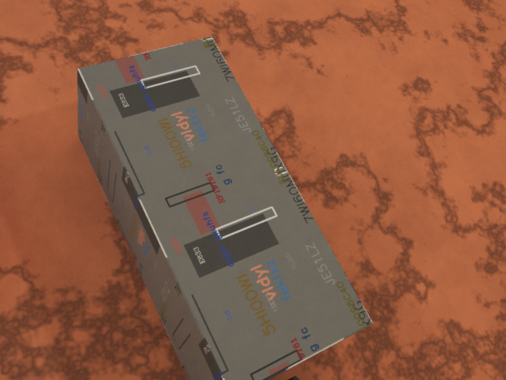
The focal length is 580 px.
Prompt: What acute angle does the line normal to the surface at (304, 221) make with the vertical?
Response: 0°

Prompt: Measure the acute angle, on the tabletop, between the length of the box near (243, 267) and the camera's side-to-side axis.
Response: 62°

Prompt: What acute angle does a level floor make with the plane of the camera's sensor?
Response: 30°

